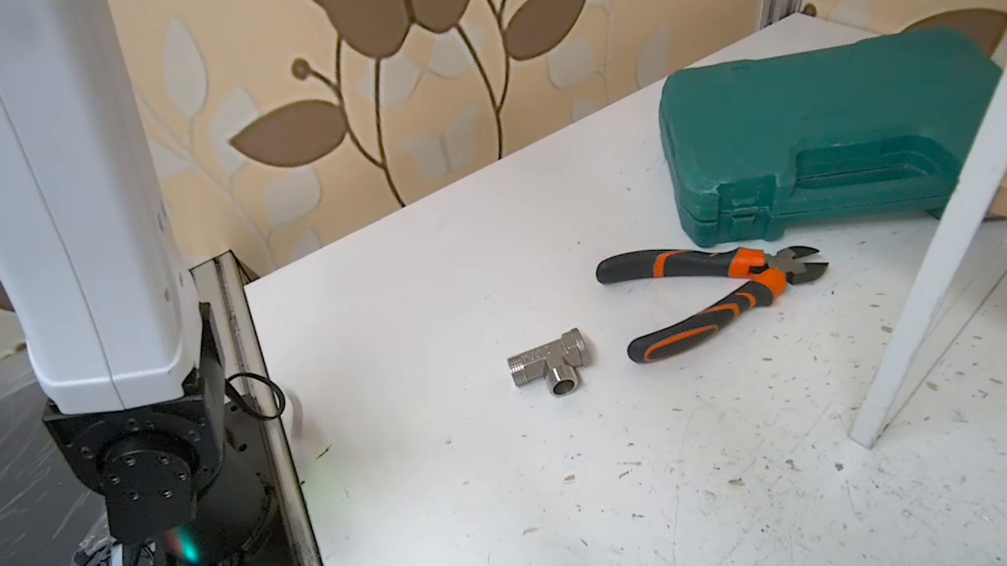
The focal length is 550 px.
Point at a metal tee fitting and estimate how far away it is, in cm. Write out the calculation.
Position in the image: (551, 360)
Opposite edges: (517, 386), (586, 353)
Size in the image = √((586 − 517)² + (386 − 353)²) = 76 px
Actual size ≈ 5.1 cm
Depth = focal length × actual size / size in the image = 550 × 5.1 / 76 = 36.9 cm
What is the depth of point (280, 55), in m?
0.500
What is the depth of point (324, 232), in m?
0.613
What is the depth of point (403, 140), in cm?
59.5
